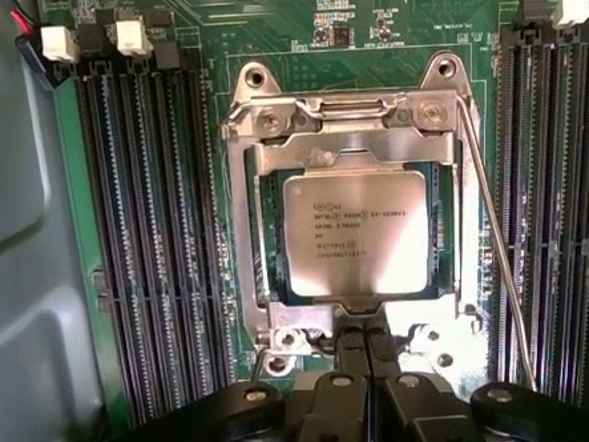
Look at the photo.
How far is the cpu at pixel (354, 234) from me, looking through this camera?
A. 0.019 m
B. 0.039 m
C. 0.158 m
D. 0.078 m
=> C.
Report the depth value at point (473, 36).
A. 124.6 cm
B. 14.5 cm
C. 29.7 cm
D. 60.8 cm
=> B.
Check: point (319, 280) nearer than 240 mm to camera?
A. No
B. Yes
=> B.
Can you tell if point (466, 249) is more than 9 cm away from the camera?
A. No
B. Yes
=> B.
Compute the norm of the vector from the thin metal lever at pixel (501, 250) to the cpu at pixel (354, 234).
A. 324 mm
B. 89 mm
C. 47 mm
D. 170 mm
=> C.
